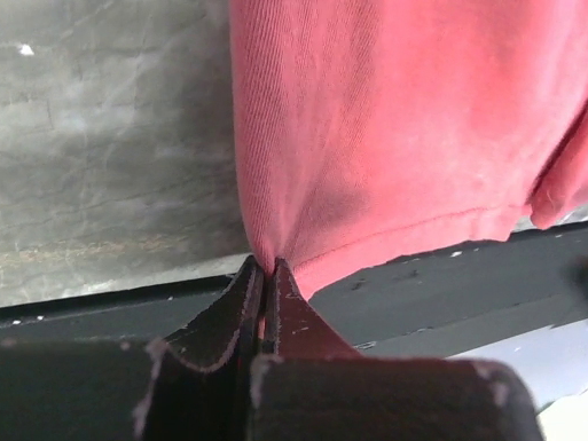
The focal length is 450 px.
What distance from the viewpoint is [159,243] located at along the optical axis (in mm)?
139

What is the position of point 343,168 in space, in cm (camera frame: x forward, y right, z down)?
(14.0, 1.5, -1.6)

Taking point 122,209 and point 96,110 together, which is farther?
point 122,209

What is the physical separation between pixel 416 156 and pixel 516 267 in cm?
14.7

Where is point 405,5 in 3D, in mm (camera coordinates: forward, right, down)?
(109, 27, -53)

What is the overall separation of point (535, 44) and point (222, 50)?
0.308 ft

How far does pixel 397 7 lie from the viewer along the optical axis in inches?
4.26

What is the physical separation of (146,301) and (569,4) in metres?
0.16

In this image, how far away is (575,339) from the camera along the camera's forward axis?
1.463ft

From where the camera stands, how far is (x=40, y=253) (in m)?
0.12

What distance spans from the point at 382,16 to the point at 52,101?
7.9 cm

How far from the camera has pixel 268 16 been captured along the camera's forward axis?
0.315 feet

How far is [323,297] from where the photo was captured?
197 millimetres

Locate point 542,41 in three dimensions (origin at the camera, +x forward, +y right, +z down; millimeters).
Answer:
(132, 74, -53)

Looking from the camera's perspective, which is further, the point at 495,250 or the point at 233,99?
the point at 495,250

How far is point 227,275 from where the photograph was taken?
16.4cm

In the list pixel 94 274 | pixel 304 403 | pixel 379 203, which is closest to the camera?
pixel 304 403

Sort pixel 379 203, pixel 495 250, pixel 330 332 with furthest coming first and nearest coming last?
1. pixel 495 250
2. pixel 379 203
3. pixel 330 332

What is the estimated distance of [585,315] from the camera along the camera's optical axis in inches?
15.40

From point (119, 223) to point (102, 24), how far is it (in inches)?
2.24

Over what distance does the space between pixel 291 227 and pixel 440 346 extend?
19.4 centimetres

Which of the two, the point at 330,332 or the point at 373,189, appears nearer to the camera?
the point at 330,332

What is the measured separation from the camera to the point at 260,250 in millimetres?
137
